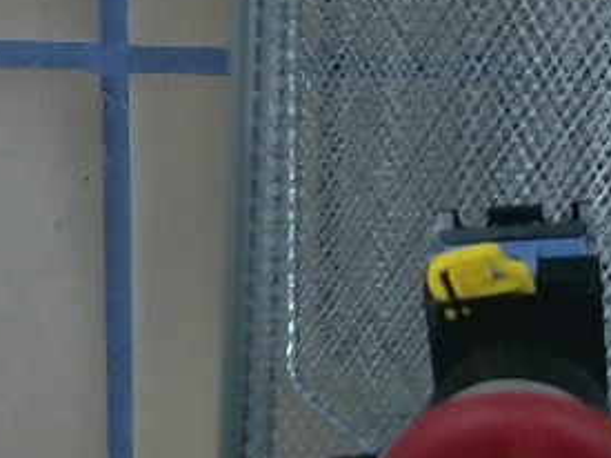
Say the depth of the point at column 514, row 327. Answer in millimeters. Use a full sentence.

The z-distance from the camera to the point at column 514, row 327 is 177mm.

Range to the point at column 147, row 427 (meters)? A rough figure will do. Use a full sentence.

The range from the camera to the point at column 147, row 427 is 0.43m.

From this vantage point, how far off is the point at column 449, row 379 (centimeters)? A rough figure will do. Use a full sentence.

The point at column 449, row 379 has a depth from the camera of 16cm.

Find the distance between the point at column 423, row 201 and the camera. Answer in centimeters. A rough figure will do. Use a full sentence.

The point at column 423, row 201 has a depth from the camera of 39cm.

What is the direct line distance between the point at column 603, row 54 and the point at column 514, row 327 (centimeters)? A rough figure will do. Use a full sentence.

The straight-line distance between the point at column 603, row 54 and the point at column 514, row 327 is 22cm.

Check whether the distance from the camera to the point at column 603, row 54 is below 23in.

yes

